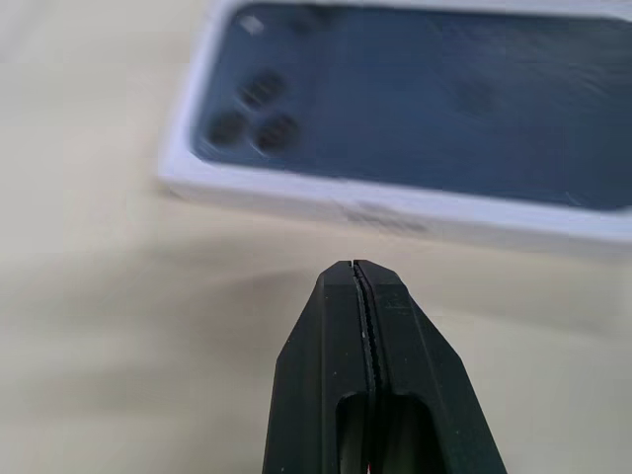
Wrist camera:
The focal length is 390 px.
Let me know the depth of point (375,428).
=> about 62 millimetres
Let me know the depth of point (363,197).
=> about 119 millimetres
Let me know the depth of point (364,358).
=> about 63 millimetres
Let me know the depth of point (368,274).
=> about 83 millimetres
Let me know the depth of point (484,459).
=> about 52 millimetres
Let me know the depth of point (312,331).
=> about 71 millimetres
